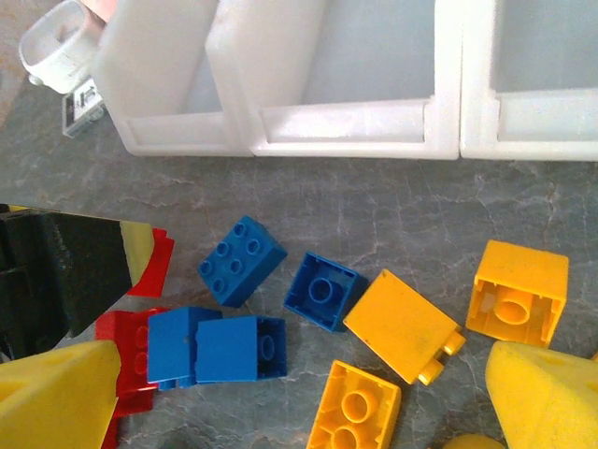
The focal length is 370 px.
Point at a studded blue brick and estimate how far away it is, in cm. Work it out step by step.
Pixel: (244, 259)
Opposite edges: (213, 293), (267, 232)
Span in pixels = sqrt((267 - 213)^2 + (293 - 232)^2) = 81 px
Actual span: about 4.8 cm
Depth = focal length * actual span / span in pixels = 370 * 4.8 / 81 = 21.9 cm
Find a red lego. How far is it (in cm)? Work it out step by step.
Pixel: (150, 285)
Opposite edges: (143, 295), (167, 237)
Span in pixels = sqrt((167 - 143)^2 + (295 - 237)^2) = 63 px
Actual span: about 4.1 cm
Depth = focal length * actual span / span in pixels = 370 * 4.1 / 63 = 24.1 cm
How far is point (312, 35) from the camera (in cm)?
25.5
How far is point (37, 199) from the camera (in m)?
0.385
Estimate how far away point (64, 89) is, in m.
0.398
